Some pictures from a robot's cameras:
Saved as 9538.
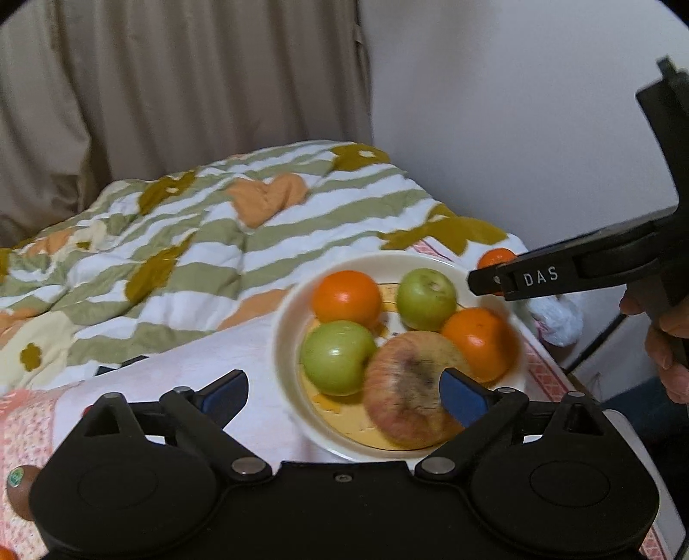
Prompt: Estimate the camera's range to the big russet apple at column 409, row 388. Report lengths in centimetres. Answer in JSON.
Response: {"value_cm": 17.1}

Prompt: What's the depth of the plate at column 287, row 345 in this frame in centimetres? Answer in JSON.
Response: {"value_cm": 25.0}

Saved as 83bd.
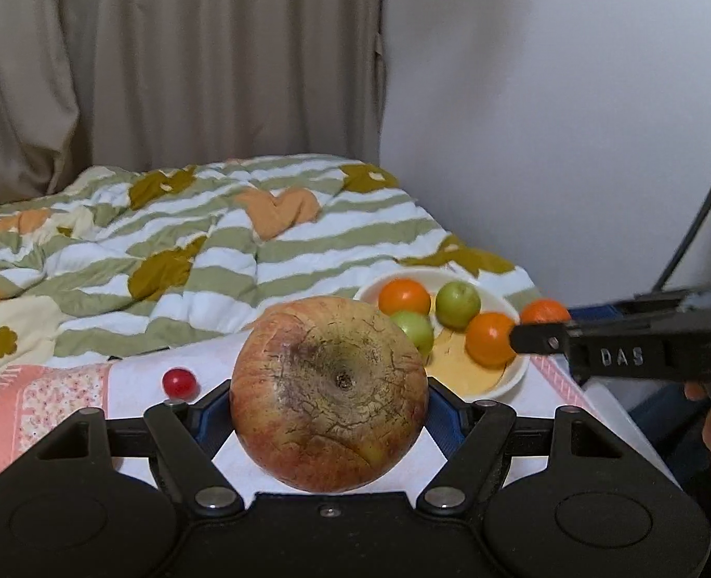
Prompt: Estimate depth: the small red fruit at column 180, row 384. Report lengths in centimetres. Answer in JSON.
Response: {"value_cm": 32.2}

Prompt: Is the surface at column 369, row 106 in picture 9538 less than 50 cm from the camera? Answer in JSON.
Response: {"value": false}

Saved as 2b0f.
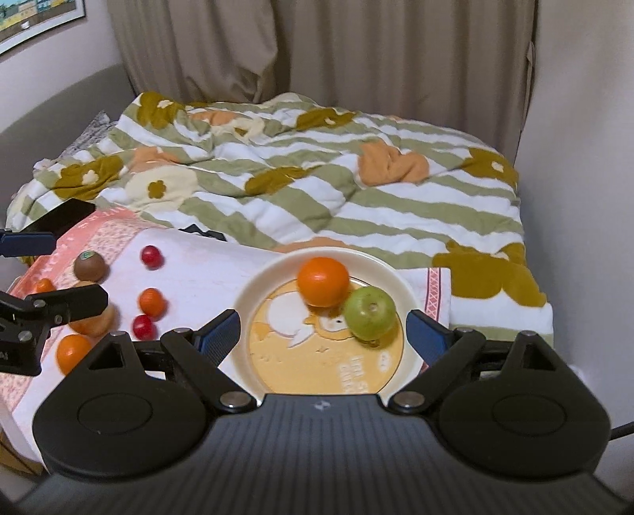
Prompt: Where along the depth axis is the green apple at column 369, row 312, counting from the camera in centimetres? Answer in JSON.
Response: {"value_cm": 26.5}

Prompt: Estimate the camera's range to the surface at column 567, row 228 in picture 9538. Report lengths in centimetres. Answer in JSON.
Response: {"value_cm": 57.2}

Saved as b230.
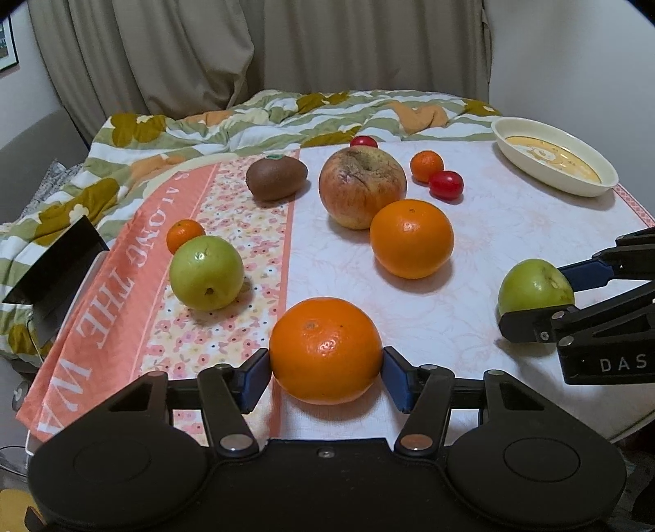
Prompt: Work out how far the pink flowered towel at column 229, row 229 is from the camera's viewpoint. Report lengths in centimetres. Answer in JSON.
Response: {"value_cm": 27.8}

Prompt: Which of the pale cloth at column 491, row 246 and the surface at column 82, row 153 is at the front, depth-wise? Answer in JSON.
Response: {"value": "pale cloth at column 491, row 246"}

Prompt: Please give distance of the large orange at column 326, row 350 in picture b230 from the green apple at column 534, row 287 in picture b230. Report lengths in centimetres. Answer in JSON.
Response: {"value_cm": 12.3}

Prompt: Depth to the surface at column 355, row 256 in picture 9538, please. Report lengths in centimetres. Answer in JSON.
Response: {"value_cm": 29.9}

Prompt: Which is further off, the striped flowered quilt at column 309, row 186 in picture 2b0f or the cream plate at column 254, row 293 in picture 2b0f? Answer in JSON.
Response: {"value": "striped flowered quilt"}

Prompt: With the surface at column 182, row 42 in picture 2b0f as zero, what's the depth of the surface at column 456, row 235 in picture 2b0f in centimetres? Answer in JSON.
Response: {"value_cm": -47.1}

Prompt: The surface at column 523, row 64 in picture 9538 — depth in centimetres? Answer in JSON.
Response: {"value_cm": 47.3}

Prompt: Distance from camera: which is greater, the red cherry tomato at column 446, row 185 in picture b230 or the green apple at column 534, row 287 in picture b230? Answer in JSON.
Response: {"value": "red cherry tomato"}

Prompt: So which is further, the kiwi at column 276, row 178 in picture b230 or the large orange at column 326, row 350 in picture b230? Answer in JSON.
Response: {"value": "kiwi"}

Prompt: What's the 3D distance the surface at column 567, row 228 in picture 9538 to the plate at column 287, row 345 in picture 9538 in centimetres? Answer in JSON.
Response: {"value_cm": 65.7}

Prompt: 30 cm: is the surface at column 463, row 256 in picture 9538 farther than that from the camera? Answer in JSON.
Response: {"value": true}

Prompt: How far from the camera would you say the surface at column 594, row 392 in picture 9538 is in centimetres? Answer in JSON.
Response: {"value_cm": 59.0}

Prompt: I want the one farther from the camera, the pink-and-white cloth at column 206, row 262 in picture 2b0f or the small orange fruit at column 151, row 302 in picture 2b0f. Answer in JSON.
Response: {"value": "pink-and-white cloth"}

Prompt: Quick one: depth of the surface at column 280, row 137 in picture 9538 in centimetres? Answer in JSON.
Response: {"value_cm": 122.9}

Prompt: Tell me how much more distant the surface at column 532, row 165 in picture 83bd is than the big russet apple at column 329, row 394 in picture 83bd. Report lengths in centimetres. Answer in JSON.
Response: {"value_cm": 73.8}

